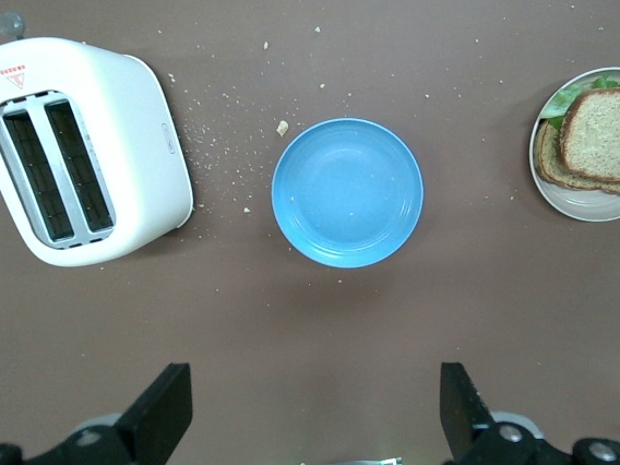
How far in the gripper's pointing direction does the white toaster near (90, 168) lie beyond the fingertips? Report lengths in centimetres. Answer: About 27.4 cm
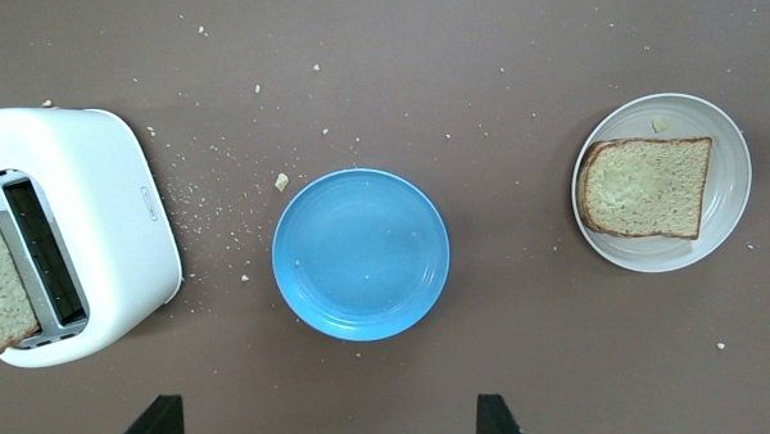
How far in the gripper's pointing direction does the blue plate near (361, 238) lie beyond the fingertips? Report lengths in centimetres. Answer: About 40.6 cm
